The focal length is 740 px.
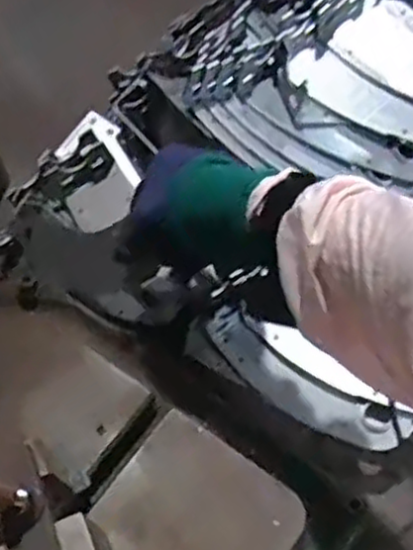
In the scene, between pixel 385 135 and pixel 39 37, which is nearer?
pixel 385 135

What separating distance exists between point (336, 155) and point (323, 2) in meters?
0.127

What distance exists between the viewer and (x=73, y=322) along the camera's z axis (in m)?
0.650

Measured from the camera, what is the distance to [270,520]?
21.35 inches

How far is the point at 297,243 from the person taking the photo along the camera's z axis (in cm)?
43.9

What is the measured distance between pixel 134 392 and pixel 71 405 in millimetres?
50

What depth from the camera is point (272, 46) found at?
64.2 centimetres

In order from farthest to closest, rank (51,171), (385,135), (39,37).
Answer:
(39,37), (51,171), (385,135)

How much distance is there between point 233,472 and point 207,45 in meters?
0.356

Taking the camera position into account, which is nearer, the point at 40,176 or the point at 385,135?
the point at 385,135

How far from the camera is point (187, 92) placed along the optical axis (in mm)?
638

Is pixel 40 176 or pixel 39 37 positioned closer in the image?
pixel 40 176

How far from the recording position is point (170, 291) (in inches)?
26.23

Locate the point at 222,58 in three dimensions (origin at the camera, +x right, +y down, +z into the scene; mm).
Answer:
(14, -177, 631)

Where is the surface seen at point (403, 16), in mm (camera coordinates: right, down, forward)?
(171, -222, 653)

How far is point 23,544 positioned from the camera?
45.7cm

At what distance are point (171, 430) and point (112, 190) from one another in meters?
0.258

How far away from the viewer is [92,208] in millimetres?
720

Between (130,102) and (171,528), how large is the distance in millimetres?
415

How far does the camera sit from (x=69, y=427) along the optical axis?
57.5 cm

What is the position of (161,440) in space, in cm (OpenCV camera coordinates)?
(-3.4, 13.0, 57.2)

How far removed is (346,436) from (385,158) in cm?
23.6

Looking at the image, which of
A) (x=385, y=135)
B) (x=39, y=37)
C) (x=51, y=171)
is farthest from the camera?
(x=39, y=37)
